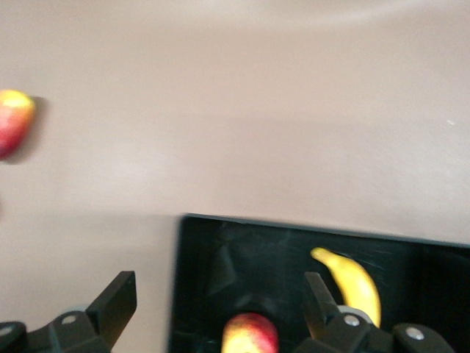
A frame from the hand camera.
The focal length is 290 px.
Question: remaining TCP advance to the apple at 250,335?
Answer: 15.8 centimetres

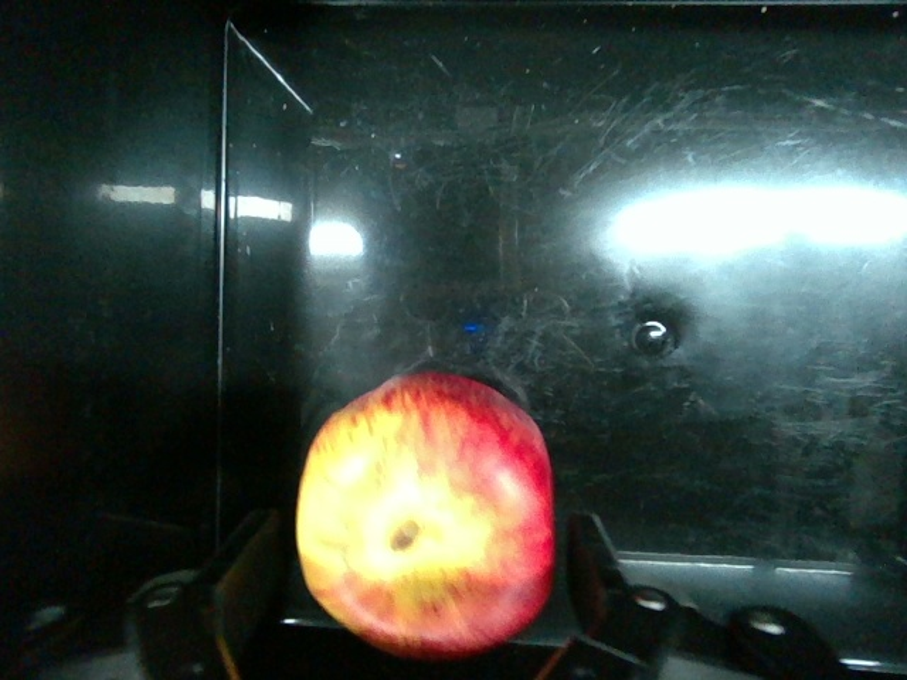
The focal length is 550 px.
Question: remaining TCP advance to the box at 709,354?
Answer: 2.1 centimetres

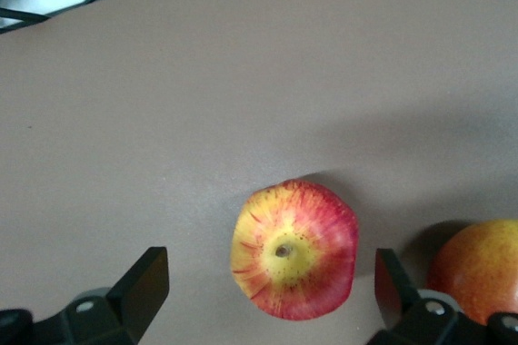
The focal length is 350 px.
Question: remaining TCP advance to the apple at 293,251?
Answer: 1.0 centimetres

